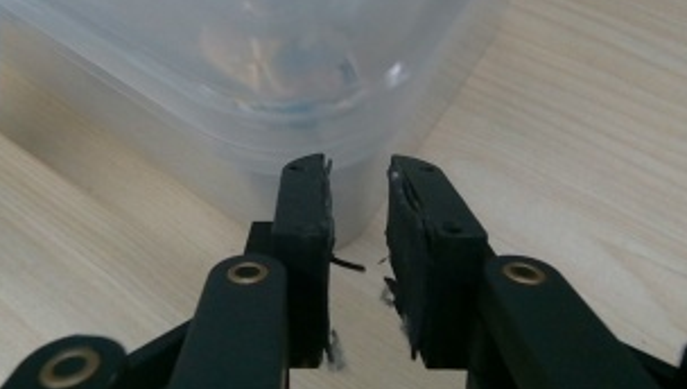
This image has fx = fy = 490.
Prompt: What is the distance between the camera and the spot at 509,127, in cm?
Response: 22.8 centimeters

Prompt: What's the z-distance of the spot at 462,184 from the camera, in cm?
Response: 21.6 centimeters

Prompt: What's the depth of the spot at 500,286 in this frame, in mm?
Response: 73 millimeters

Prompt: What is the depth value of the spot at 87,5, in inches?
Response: 10.0 inches

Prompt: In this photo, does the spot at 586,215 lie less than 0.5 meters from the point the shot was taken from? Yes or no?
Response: Yes

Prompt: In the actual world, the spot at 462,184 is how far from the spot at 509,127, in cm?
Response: 3.8 centimeters

